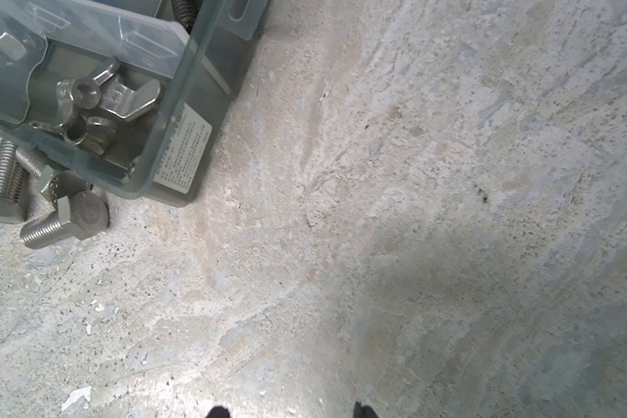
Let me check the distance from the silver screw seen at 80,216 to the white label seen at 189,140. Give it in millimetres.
Best guess: 76 mm.

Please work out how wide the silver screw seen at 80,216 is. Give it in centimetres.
About 1.9 cm across.

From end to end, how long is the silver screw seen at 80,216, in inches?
It measures roughly 2.1 in.

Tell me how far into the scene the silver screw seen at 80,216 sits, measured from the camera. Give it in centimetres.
I'd estimate 18.2 cm.

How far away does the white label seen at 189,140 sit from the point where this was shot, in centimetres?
About 15.9 cm.

